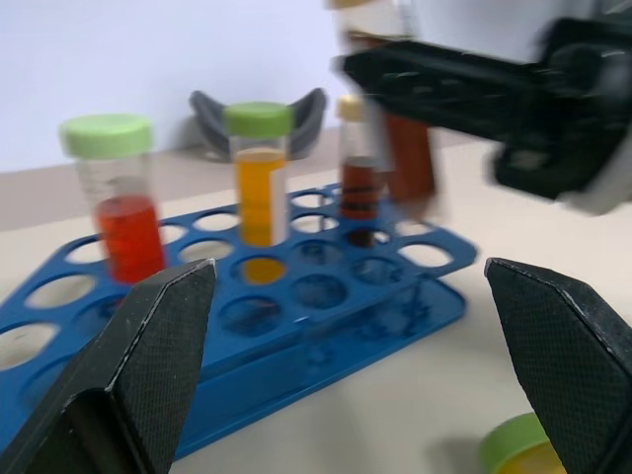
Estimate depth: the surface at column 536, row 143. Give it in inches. Looks like 5.2 inches.
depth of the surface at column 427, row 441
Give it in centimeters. The depth is 16.9 centimeters.
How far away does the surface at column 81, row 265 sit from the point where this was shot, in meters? The depth is 0.211 meters.
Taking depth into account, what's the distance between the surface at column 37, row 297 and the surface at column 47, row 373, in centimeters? About 7.2 centimeters, straight-line.
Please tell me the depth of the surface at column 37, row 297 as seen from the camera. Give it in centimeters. The depth is 20.3 centimeters.
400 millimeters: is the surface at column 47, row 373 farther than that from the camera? no
